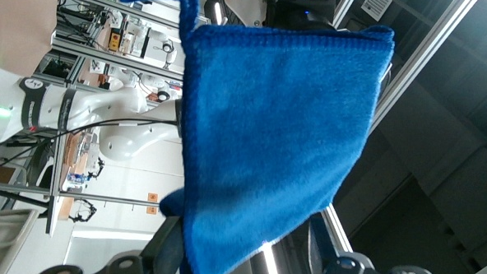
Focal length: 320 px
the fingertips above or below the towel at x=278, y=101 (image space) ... Below.
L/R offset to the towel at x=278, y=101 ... 1.7 cm to the right.
